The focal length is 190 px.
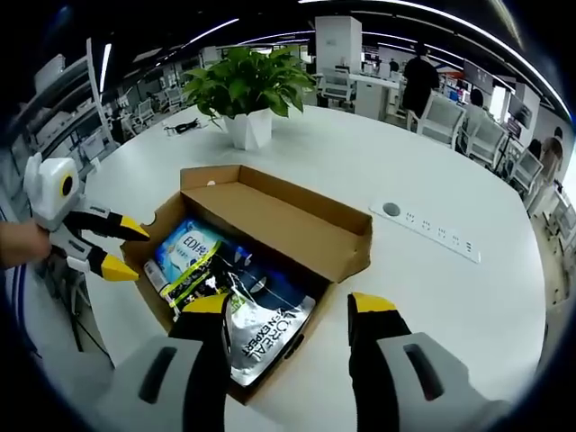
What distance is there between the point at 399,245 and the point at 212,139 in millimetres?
720

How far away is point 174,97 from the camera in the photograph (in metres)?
3.895

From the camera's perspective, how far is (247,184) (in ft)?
1.345

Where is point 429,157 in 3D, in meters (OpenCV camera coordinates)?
(0.498, -0.198, 0.516)

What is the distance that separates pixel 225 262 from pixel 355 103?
310.3cm

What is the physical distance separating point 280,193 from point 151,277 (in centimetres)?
28.9

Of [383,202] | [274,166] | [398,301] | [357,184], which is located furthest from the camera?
[274,166]

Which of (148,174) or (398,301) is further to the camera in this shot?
(148,174)

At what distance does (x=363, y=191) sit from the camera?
15.92 inches

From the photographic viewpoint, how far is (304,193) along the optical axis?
0.345 meters

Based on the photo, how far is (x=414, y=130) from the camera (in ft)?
5.077

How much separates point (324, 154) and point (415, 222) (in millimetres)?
313

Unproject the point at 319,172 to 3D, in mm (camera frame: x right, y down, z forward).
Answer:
(76, -101, 461)

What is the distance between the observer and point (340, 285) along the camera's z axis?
10.29 inches

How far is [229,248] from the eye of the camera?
0.810 ft

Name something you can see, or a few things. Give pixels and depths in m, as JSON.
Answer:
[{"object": "socket strip", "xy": [434, 232], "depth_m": 0.308}]

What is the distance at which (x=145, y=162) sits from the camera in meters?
0.626

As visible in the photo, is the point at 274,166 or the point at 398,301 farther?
the point at 274,166
